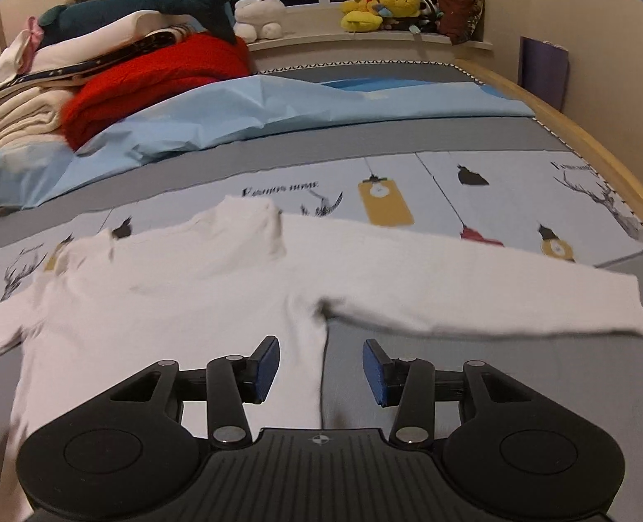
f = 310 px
Q: What's the range from the camera to the patterned bed cover at [511, 177], in metres? Digits only.
A: 0.457
Q: The spot at [342, 96] is less than 2 meters from camera, true? (yes/no)
A: Yes
Q: In this picture, how far from the camera is the spot at [97, 153], in metres? Digits only.
A: 0.676
Q: What's the spatial distance between the spot at [371, 140] and the patterned bed cover at [511, 177], in metres? Digits only.
A: 0.275
Q: From where this photo was taken, how far away is the spot at [408, 447], in metres? Digits only.
A: 0.053
Q: From the camera's viewpoint, is the spot at [407, 172] closer in than the spot at [90, 386]? (yes/no)
A: No
Q: What distance is the spot at [186, 319] from the camera at, in metres? Digits only.
A: 0.325
Q: The spot at [371, 140] is less than 1 meter from camera, true? (yes/no)
A: Yes
